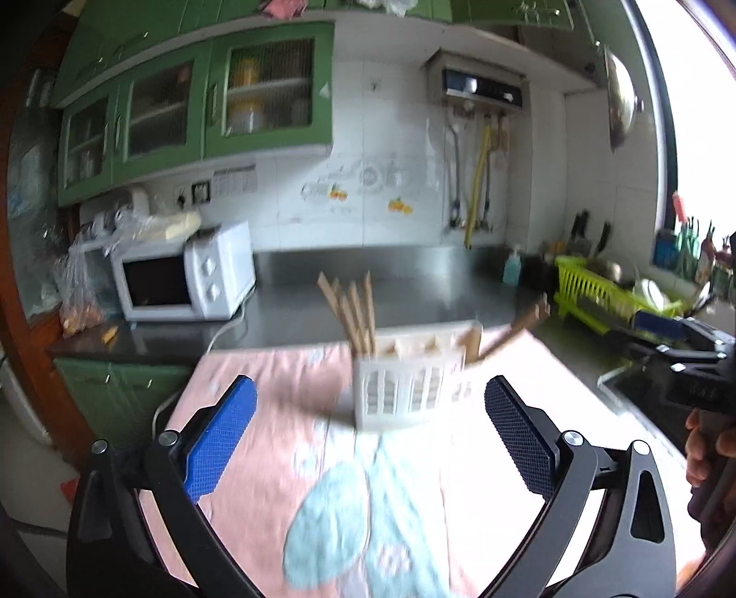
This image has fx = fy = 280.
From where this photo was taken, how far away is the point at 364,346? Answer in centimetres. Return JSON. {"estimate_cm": 33.5}
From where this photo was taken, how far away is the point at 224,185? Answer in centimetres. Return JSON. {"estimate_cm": 92.8}
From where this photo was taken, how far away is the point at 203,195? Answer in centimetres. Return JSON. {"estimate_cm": 92.3}
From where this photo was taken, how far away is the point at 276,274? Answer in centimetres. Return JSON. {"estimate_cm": 108.0}
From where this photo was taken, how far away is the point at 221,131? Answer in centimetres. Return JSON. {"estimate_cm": 59.8}
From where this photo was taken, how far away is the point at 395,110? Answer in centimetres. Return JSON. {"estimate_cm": 92.4}
